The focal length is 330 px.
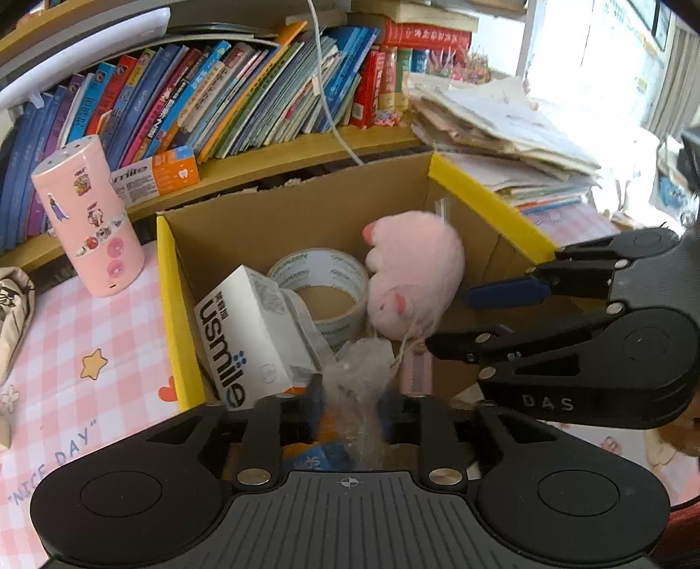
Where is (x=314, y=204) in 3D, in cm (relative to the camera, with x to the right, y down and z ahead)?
(-2.9, -7.8, 25.1)

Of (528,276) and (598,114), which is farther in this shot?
(598,114)

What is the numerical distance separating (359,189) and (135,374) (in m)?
0.254

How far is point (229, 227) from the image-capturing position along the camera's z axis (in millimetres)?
226

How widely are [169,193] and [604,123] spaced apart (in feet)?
5.466

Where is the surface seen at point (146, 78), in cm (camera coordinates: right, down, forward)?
(-25.8, -28.3, 27.9)

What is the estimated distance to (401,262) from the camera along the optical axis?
0.246 metres

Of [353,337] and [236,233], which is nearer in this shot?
[236,233]

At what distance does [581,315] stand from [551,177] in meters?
0.404

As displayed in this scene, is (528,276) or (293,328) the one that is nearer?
(528,276)

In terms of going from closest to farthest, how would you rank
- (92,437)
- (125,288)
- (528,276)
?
1. (528,276)
2. (92,437)
3. (125,288)

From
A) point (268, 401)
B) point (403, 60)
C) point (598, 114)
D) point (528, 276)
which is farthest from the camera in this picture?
point (598, 114)

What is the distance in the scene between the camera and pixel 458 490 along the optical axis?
55mm

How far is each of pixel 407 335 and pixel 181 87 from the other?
403 mm

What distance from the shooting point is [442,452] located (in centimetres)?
6.8

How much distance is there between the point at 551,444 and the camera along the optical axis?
0.063m

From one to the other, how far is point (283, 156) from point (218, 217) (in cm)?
25.2

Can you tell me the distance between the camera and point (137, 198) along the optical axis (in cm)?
33.6

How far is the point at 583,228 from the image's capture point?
433mm

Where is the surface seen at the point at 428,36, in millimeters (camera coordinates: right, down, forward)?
(138, -472, 427)

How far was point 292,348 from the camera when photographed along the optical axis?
198mm

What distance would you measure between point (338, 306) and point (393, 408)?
0.656ft

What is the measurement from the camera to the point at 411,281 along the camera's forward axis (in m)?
0.237
